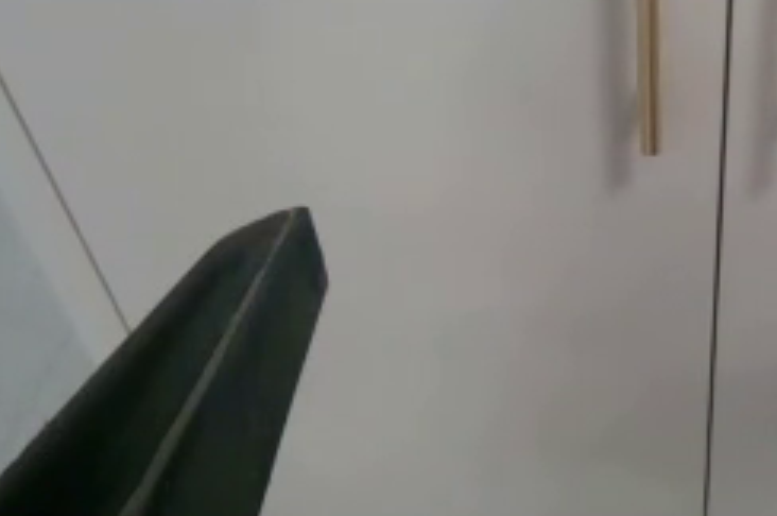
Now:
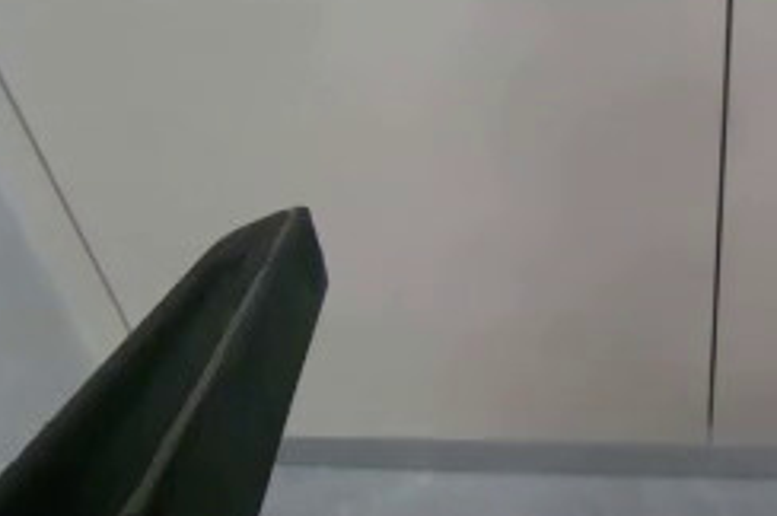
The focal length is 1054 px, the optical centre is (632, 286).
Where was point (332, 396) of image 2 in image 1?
out of view
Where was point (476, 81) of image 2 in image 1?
[504, 289]
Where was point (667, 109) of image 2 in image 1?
[666, 311]
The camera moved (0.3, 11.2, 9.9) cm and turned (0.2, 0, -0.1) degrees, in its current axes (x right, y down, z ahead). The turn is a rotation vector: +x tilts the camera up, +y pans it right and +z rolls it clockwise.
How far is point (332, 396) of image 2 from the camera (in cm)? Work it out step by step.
In image 1: out of view, so can't triangulate
Depth ≈ 73.4 cm
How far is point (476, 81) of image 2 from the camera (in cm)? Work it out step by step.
In image 1: (504, 289)
Lens distortion: small
With the camera's turn undone = (504, 289) rotated by (-0.2, 0, 0.1) degrees = (504, 292)
Disparity in y = 292 − 81 = 211 px
Pixels from centre = 292 − 286 = 6 px
Depth = (focal length × move down − pixels from centre × move ahead) / disparity = (1054 × 11.2 − 6 × 9.9) / 211 = (11804.8 − 59.4) / 211 = 11745.4 / 211 = 55.7 cm
